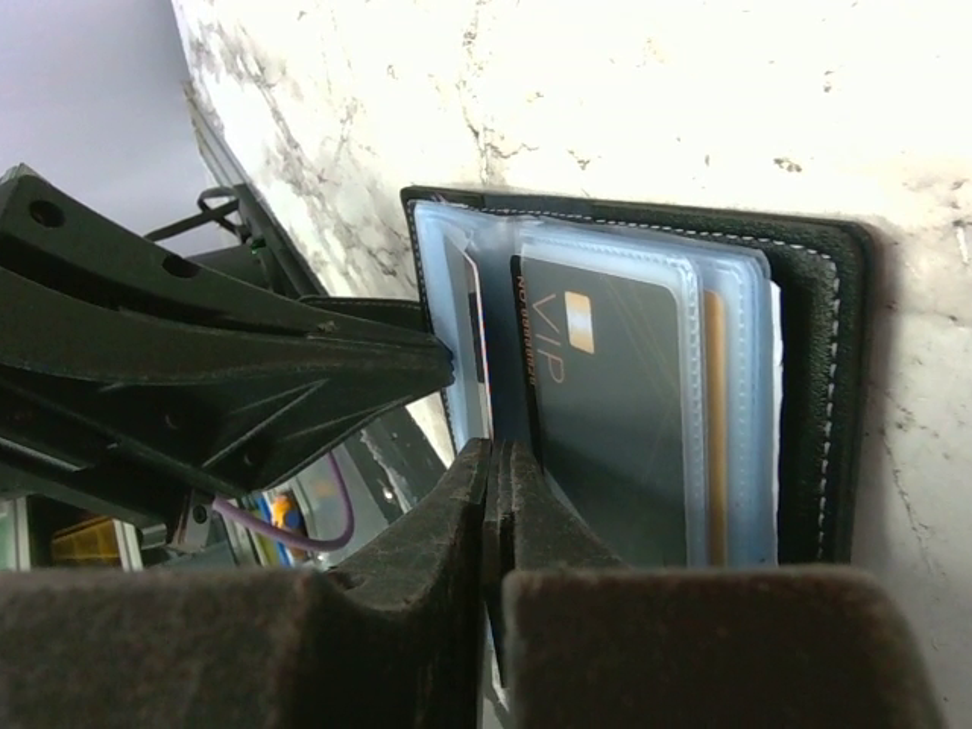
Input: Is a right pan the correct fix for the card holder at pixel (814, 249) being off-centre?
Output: yes
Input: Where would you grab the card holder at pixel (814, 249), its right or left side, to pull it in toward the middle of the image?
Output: left
